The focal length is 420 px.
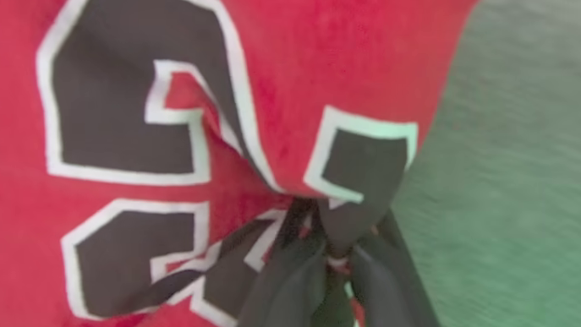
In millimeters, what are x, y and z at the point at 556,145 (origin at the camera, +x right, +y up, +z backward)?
(63, 4, -93)

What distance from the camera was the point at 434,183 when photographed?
0.102 metres

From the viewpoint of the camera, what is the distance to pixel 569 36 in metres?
0.088

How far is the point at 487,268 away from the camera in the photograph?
0.103 m

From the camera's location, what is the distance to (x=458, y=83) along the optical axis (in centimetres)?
9.6

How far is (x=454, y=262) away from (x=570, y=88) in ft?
0.166

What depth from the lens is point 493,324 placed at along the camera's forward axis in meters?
0.106

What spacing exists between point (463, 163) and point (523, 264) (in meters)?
0.029

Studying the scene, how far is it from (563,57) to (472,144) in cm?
2.9

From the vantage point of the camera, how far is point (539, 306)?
0.102 meters

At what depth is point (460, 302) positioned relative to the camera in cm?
10.7

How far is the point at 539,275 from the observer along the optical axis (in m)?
0.101

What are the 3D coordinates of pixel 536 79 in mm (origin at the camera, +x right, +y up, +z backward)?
(58, 19, -92)

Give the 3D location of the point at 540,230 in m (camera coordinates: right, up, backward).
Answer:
(0.060, -0.016, -0.098)

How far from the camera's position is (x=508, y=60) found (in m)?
0.092

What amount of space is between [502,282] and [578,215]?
24mm
